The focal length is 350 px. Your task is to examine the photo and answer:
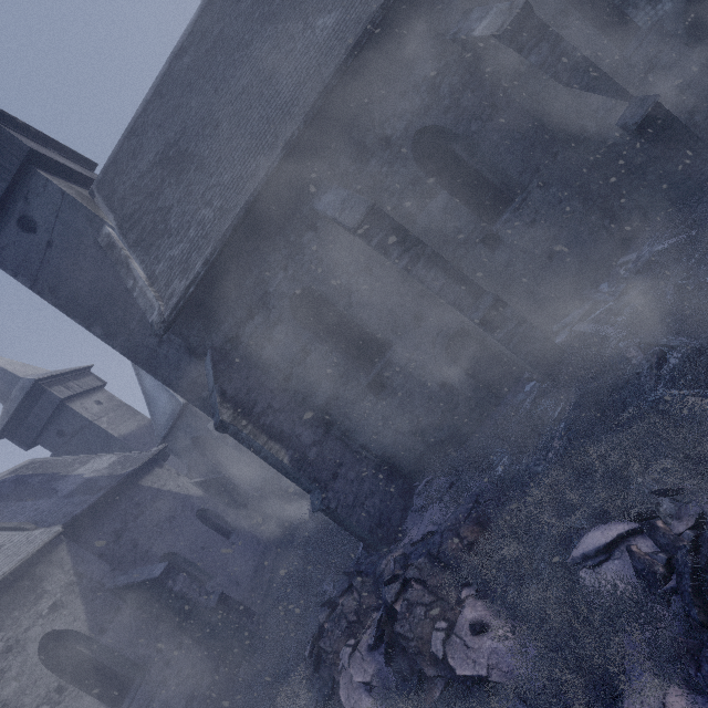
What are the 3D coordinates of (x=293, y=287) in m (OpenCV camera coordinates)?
(-1.37, -1.52, 8.03)

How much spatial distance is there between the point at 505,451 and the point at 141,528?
13569mm

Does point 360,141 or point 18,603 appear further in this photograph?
point 18,603

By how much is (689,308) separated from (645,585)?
393 centimetres

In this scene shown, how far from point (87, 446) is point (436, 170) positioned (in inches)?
913

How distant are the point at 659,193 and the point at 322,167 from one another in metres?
6.86

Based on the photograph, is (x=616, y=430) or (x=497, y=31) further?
(x=497, y=31)

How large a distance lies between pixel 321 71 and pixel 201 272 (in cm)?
490

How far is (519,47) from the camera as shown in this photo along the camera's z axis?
20.9 ft

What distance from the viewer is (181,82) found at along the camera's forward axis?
10336mm

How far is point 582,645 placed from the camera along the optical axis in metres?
3.53

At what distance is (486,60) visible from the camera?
6.97 meters

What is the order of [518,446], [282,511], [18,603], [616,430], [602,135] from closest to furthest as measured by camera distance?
[616,430] → [518,446] → [602,135] → [18,603] → [282,511]

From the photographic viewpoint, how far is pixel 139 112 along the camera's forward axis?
11.2 m

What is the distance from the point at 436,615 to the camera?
17.0ft

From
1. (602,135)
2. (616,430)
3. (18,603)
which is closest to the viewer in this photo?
(616,430)

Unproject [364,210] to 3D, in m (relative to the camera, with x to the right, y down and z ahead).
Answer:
(0.20, -2.68, 6.63)

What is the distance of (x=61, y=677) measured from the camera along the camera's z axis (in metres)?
8.61

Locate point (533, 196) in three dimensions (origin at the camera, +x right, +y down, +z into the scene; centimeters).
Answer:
(393, -345, 775)

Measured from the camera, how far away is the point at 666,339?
494 centimetres

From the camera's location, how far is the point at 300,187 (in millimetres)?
7715

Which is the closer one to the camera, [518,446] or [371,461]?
[518,446]

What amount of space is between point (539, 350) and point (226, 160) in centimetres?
809
